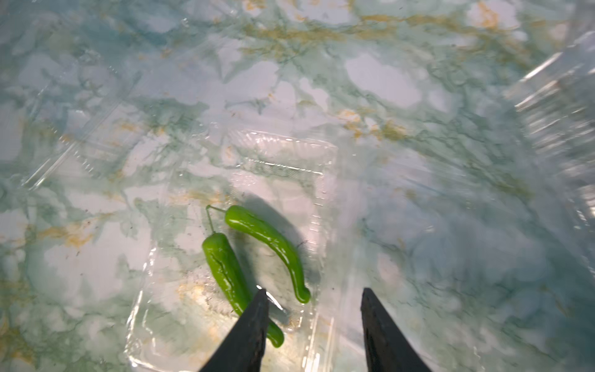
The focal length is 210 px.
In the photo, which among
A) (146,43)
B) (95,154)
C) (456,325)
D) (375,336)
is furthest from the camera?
(146,43)

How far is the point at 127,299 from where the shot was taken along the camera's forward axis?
19.9cm

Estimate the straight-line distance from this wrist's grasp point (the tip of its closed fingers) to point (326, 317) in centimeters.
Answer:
10.7

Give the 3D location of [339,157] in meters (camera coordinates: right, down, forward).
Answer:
(0.031, -0.023, 0.209)

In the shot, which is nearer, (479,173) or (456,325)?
(456,325)

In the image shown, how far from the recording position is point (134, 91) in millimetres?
245

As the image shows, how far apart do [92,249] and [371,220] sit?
281 mm

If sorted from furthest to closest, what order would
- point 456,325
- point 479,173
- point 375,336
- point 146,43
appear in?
point 146,43 > point 479,173 > point 456,325 > point 375,336

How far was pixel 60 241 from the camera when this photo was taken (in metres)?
0.22

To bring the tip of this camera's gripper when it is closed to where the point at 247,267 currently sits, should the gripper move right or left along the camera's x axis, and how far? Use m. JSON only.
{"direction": "left", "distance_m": 0.057}

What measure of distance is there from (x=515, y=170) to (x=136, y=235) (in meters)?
0.37

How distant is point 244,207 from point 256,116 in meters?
0.09

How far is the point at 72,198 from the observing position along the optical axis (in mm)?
224

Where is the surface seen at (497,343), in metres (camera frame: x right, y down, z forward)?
(0.153, 0.122, 0.169)

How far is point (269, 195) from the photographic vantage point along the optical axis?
20.7cm

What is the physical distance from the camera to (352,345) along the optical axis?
0.579ft

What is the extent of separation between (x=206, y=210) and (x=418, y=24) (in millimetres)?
296

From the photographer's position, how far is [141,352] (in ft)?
0.62

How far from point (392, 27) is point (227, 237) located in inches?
10.83

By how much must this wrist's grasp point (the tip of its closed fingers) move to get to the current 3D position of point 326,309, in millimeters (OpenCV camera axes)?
(16, 54, 88)

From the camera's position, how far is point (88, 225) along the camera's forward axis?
0.22m

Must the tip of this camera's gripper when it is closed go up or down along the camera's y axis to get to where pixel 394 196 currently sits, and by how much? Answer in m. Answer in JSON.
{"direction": "up", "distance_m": 0.038}

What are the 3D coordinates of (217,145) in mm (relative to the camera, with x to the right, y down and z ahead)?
(-97, -37, 223)

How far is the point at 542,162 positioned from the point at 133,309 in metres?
0.41

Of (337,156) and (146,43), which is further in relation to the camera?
(146,43)

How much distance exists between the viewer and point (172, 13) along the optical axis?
264 millimetres

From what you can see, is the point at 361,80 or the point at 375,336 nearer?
the point at 375,336
